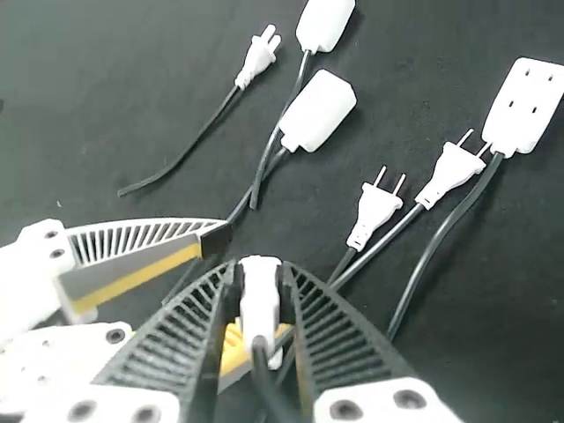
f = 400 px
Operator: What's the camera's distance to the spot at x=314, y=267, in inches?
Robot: 9.1
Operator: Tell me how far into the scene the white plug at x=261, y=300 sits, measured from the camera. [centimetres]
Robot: 11.9
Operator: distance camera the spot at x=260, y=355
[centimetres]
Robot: 10.6
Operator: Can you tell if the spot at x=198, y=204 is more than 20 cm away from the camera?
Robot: Yep
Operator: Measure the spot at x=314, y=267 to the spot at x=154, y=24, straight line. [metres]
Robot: 0.255
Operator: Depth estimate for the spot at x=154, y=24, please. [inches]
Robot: 13.5
